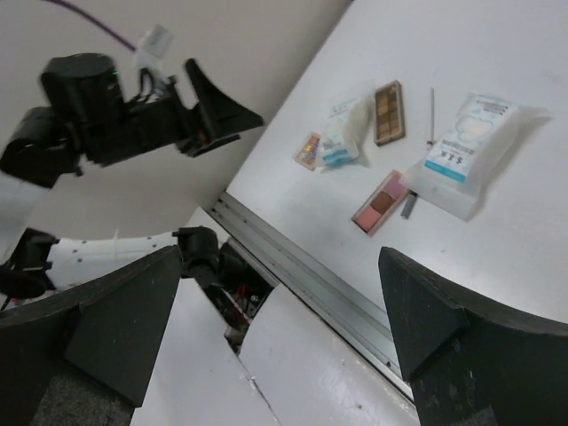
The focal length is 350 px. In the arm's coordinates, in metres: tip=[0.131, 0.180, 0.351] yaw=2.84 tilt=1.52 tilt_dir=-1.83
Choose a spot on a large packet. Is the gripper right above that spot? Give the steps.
Large packet: at (448, 177)
Going straight down, the gripper lands at: (495, 377)
Gap right in the image ≈ 0.025 m (measured in the arm's xy plane; from this camera angle, the point appears left of the landing spot)
Gap up in the image ≈ 0.233 m
Image right, in the arm's axes = (cos(yaw), sin(yaw)) = (cos(2.84), sin(2.84)) = (-0.955, 0.297)
Image up, in the arm's axes = (-sin(yaw), cos(yaw)) = (-0.297, -0.955)
Move = gap right * image right + gap up * image up = 0.025 * (-0.955, 0.297) + 0.233 * (-0.297, -0.955) = (-0.093, -0.215) m
New position = tip + move = (0.131, 0.180) + (-0.093, -0.215) = (0.038, -0.035) m
Length of the move = sqrt((-0.093)^2 + (-0.215)^2) = 0.234 m
Lined up (within 0.02 m)? 0.234 >= 0.02, so no
